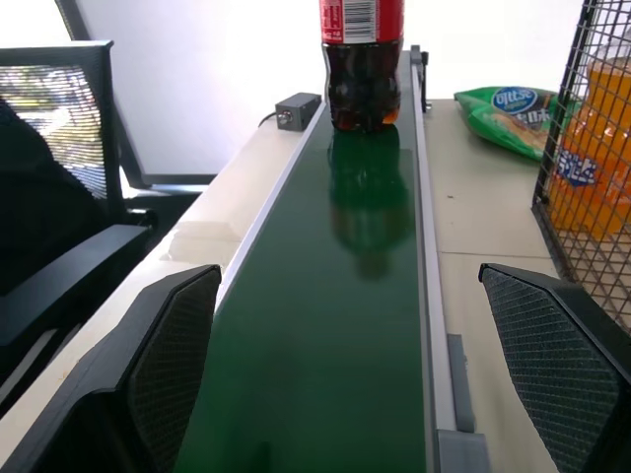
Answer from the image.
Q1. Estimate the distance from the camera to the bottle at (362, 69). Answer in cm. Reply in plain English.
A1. It's 28.7 cm away.

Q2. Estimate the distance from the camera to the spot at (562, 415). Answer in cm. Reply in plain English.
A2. It's 6.9 cm away.

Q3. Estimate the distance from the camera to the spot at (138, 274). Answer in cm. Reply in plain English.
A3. It's 32.3 cm away.

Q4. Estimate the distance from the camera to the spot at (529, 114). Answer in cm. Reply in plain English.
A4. It's 46.6 cm away.

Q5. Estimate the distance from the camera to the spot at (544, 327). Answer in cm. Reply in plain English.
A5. It's 7.5 cm away.

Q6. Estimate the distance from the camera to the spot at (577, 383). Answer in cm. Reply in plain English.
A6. It's 6.5 cm away.

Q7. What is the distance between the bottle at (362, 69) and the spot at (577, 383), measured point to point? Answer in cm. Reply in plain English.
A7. About 26.7 cm.

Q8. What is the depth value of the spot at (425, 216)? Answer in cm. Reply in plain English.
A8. It's roughly 21.1 cm from the lens.

